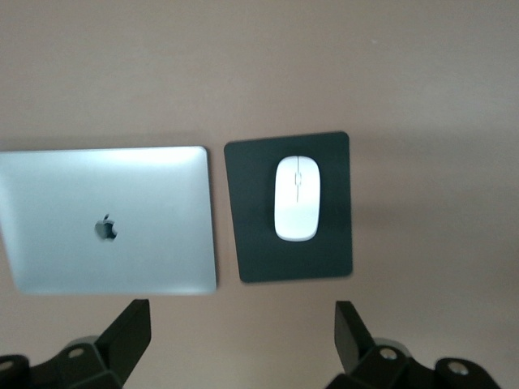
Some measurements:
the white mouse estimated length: 11 cm
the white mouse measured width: 6 cm
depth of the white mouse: 40 cm
